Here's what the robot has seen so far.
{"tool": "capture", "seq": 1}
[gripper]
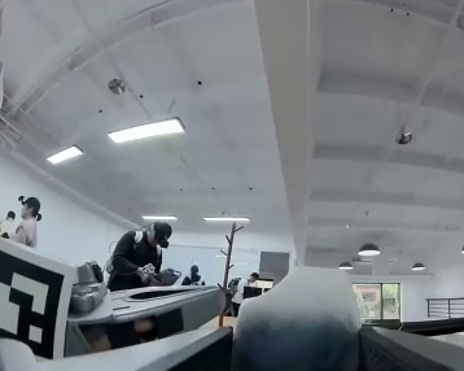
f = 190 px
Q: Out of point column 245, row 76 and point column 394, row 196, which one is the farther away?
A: point column 394, row 196
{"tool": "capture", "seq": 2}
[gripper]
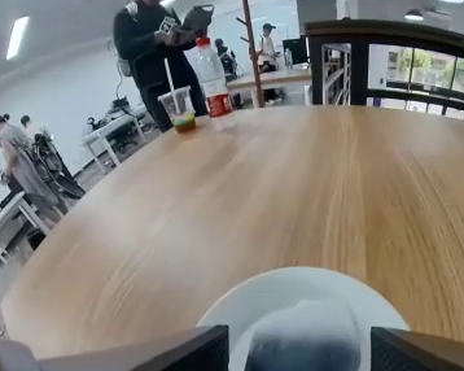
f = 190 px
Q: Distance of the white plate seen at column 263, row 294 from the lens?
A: about 0.4 feet
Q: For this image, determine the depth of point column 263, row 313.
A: about 0.4 feet
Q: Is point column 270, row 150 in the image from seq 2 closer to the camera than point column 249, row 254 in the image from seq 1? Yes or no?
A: yes
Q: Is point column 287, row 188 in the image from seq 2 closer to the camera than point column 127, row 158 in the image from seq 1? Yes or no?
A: yes
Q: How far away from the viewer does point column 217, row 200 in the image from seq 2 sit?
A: about 0.9 feet
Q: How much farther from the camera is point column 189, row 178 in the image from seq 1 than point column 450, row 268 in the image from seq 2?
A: 16.8 feet
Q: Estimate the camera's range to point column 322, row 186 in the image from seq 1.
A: about 13.8 feet
